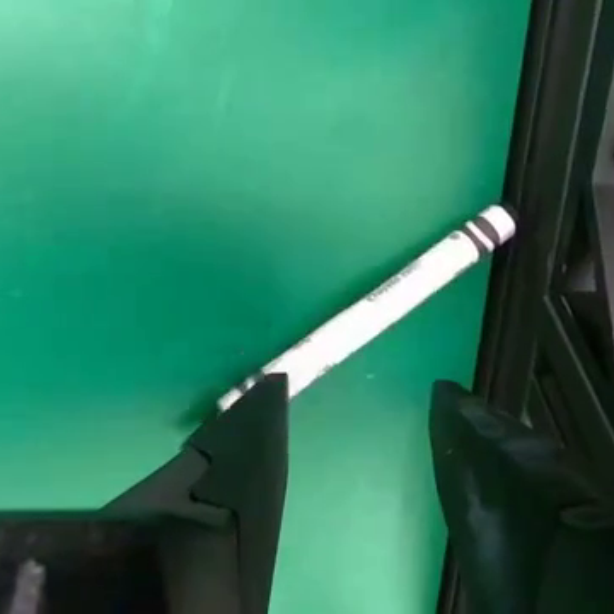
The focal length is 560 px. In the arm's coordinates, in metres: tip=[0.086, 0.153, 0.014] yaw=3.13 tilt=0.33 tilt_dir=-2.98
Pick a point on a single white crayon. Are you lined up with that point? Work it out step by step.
Single white crayon: at (369, 316)
Where the gripper would land: (328, 376)
Offset right in the image ≈ 0.009 m
Offset up in the image ≈ 0.013 m
Image right, in the arm's axes = (cos(yaw), sin(yaw)) = (cos(3.13), sin(3.13)) = (-1.000, 0.012)
Image up, in the arm's axes = (-sin(yaw), cos(yaw)) = (-0.012, -1.000)
Move = offset right × image right + offset up × image up = 0.009 × (-1.000, 0.012) + 0.013 × (-0.012, -1.000) = (-0.009, -0.013) m
Goal = tip + move = (0.086, 0.153) + (-0.009, -0.013) = (0.077, 0.140) m
Distance to move = √((-0.009)² + (-0.013)²) = 0.016 m
Lined up (within 0.02 m)? 0.016 < 0.02, so yes
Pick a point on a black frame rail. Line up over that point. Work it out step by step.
Black frame rail: at (572, 256)
Where the gripper would land: (328, 376)
Offset right in the image ≈ 0.052 m
Offset up in the image ≈ 0.026 m
Image right, in the arm's axes = (cos(yaw), sin(yaw)) = (cos(3.13), sin(3.13)) = (-1.000, 0.012)
Image up, in the arm's axes = (-sin(yaw), cos(yaw)) = (-0.012, -1.000)
Move = offset right × image right + offset up × image up = 0.052 × (-1.000, 0.012) + 0.026 × (-0.012, -1.000) = (-0.052, -0.025) m
Goal = tip + move = (0.086, 0.153) + (-0.052, -0.025) = (0.034, 0.128) m
Distance to move = √((-0.052)² + (-0.025)²) = 0.058 m
Lined up before the move (within 0.02 m)? 0.058 ≥ 0.02, so no
